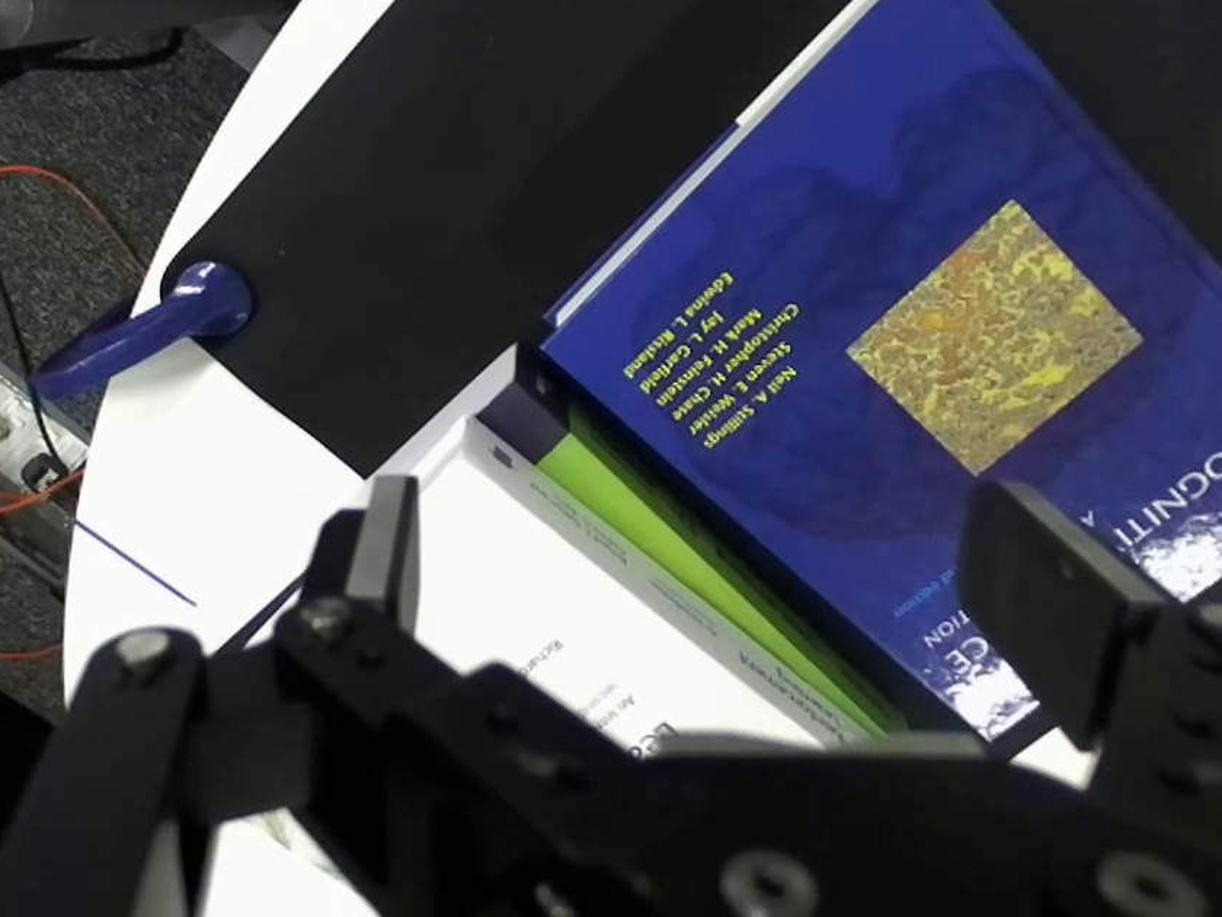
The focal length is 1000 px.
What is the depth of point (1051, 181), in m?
0.337
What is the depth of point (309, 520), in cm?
43.7
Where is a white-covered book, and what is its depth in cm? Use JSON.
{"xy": [506, 582], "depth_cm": 34.8}
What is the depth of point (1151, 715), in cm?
9.3
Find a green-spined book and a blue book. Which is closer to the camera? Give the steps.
Green-spined book: at (688, 574), depth ≈ 38.8 cm
Blue book: at (841, 235), depth ≈ 34.5 cm
Comparison: 34.5 < 38.8
Answer: blue book
